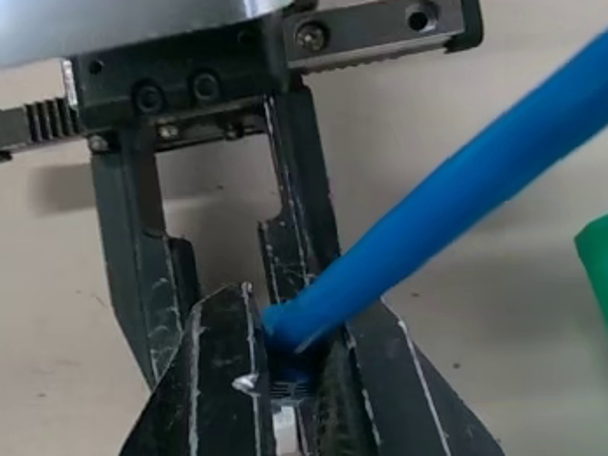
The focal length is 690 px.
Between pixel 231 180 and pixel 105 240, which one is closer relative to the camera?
pixel 105 240

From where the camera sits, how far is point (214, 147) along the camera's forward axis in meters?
0.170

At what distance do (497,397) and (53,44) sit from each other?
0.117 m

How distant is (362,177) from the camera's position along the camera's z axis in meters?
0.166

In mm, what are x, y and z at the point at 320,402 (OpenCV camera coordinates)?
(2, 21, 83)

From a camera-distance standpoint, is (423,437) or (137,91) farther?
(137,91)

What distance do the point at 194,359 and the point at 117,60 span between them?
0.228ft

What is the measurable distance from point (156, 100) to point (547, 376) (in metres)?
0.099

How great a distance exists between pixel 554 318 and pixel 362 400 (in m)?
0.100

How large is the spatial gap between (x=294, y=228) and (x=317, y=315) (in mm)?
64

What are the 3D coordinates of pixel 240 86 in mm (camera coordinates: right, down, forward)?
(-12, -26, 128)

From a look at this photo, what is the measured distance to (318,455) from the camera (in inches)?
3.46

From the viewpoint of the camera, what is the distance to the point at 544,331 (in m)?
0.157

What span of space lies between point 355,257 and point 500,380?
0.092 metres

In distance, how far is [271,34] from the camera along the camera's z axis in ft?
0.421

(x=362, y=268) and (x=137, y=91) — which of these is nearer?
(x=362, y=268)

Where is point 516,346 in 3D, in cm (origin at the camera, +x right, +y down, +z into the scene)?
(4.5, 2.6, 15.5)

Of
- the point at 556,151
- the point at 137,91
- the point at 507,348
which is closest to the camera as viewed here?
the point at 556,151

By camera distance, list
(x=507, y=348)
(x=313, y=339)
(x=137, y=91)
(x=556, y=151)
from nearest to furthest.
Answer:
(x=556, y=151)
(x=313, y=339)
(x=137, y=91)
(x=507, y=348)

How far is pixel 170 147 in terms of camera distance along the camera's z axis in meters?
0.155

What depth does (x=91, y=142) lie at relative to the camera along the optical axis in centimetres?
13.8

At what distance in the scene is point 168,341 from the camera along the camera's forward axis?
0.130m

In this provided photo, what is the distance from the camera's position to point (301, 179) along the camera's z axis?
0.141 metres
